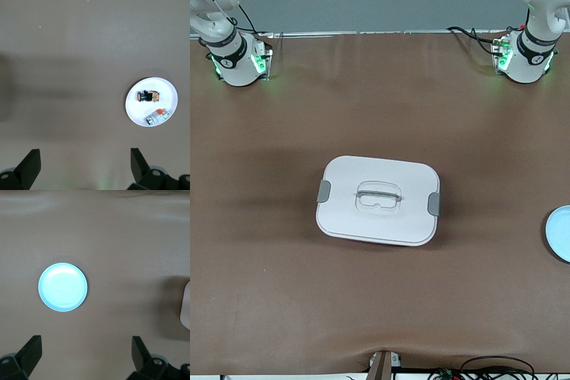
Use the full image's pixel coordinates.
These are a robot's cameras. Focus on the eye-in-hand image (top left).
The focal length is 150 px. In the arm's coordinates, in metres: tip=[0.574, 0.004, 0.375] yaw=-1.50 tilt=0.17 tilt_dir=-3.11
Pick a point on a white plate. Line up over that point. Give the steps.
White plate: pixel (140, 110)
Spot straight below the gripper: (91, 81)
Offset right in the picture ≈ 0.174 m
Offset up in the picture ≈ -0.108 m
Picture right, in the arm's axes = (cos(yaw), sin(yaw)) = (cos(-1.50), sin(-1.50)) = (0.071, -0.997)
Picture up, in the arm's axes = (-sin(yaw), cos(yaw)) = (0.997, 0.071)
Move = offset right × picture right + offset up × picture up = 0.174 × (0.071, -0.997) + (-0.108) × (0.997, 0.071) = (-0.095, -0.181) m
Goal = tip + move = (0.574, 0.004) + (-0.095, -0.181) = (0.479, -0.177) m
Length of the move = √((-0.095)² + (-0.181)²) = 0.204 m
Lined up already (within 0.02 m)? 0.204 ≥ 0.02, so no
